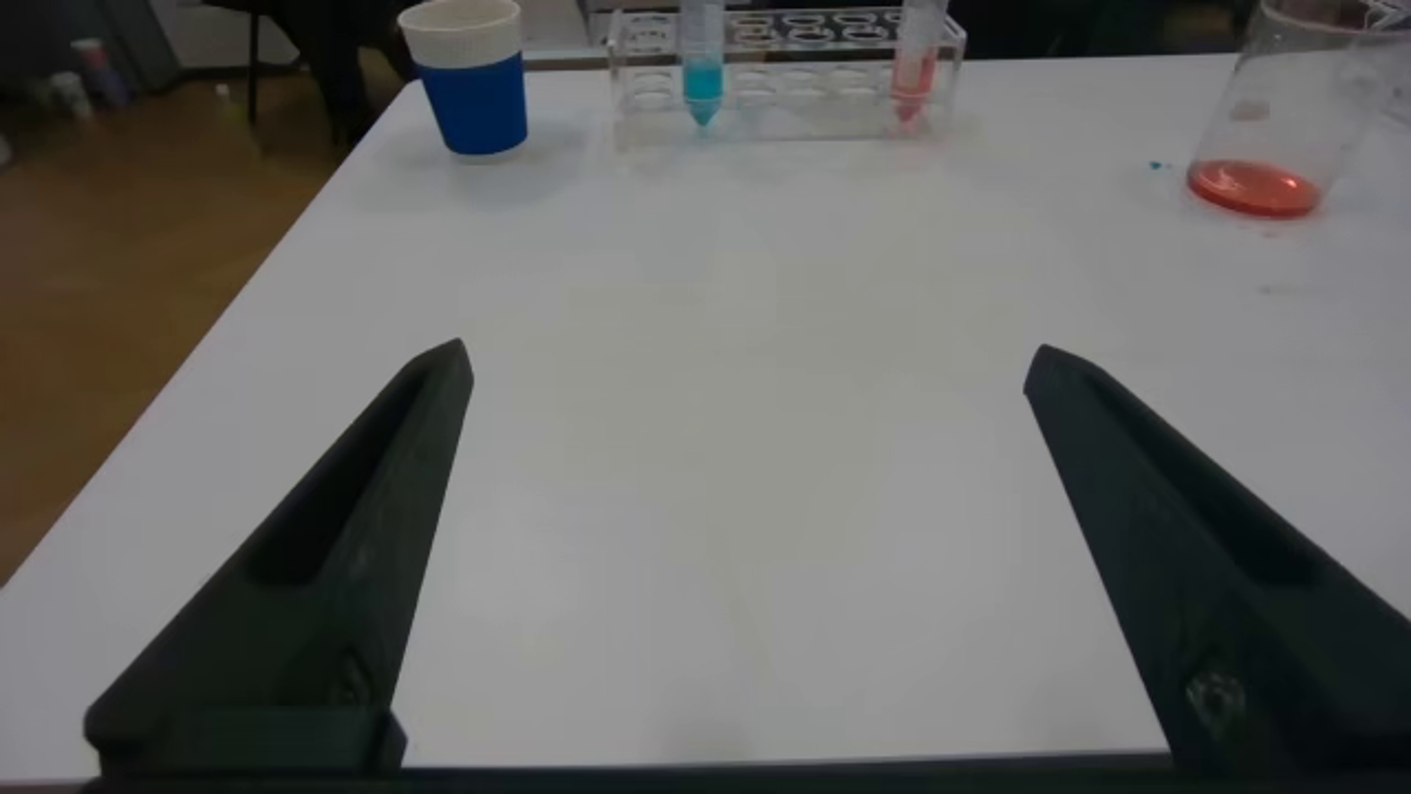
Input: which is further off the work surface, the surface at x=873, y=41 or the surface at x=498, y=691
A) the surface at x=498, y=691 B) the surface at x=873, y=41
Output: B
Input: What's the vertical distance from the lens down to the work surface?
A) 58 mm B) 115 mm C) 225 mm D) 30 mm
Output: C
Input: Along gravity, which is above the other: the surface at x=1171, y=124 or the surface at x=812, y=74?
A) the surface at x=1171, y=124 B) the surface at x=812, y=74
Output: B
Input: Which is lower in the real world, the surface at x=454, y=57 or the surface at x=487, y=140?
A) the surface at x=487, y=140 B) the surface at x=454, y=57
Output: A
